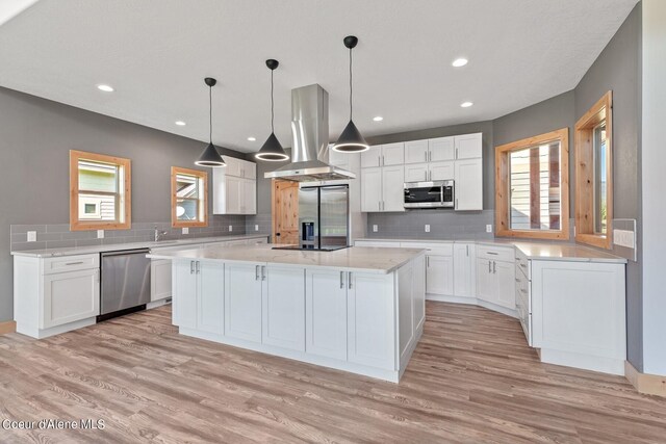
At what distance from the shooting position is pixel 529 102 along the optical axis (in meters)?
3.92

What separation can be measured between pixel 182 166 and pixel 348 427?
195 inches

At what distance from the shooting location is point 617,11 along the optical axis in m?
2.23

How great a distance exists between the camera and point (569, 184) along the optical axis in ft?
11.6

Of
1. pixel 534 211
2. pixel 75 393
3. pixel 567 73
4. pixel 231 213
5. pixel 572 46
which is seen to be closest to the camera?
pixel 75 393

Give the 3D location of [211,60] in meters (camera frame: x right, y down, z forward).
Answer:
(-1.12, -1.50, 2.85)

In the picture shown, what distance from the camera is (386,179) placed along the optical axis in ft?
16.7

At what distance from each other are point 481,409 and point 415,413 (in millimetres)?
434

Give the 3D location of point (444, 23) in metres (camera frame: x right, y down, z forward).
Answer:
(0.85, -1.51, 2.33)

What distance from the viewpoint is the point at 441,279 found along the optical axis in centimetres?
451

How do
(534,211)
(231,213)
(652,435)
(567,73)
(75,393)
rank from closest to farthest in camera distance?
(652,435) < (75,393) < (567,73) < (534,211) < (231,213)

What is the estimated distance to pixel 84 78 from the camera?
10.4 ft

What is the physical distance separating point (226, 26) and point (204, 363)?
9.08ft

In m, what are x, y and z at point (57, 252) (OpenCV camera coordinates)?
(-3.04, 0.33, 3.39)

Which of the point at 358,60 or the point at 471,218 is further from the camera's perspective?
the point at 471,218

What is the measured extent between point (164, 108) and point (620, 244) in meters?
5.03

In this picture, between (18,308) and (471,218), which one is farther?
(471,218)

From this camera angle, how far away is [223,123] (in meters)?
4.66

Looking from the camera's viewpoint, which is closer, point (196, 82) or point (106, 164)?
point (196, 82)

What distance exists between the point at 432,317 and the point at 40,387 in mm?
3764

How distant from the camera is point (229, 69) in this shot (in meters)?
3.00

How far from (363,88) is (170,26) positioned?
194 cm

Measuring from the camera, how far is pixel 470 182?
456 cm
